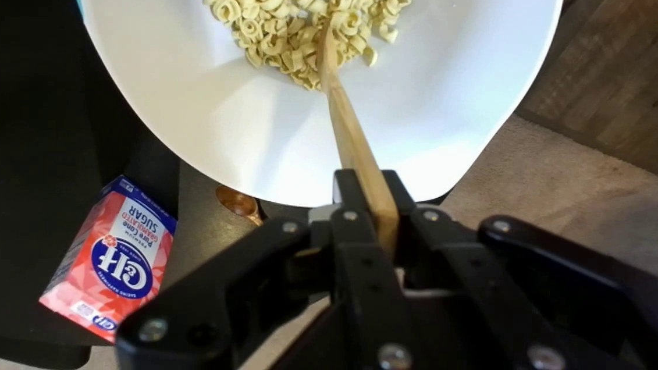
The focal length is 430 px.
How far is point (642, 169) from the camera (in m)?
1.44
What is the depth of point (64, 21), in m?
0.42
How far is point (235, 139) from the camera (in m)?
0.31
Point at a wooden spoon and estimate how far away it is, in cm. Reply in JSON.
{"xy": [239, 203], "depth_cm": 52.6}
